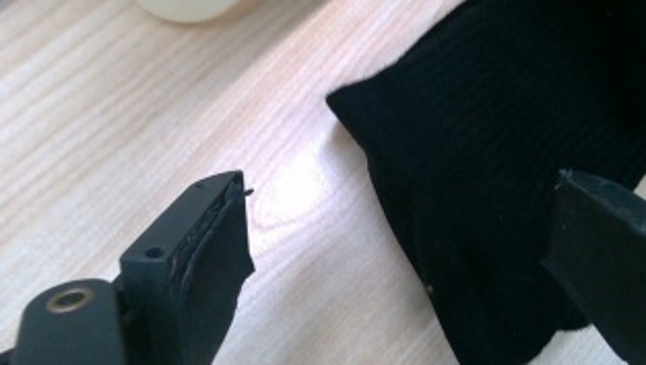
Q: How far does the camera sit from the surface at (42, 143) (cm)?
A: ~17.0 cm
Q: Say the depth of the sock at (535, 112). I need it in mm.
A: ~156 mm
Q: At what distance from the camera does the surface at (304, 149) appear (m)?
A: ~0.165 m
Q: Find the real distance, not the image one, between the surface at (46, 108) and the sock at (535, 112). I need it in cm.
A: ~18.1 cm
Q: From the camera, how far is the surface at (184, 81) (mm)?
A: ~174 mm
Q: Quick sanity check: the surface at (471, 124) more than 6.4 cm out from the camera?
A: Yes
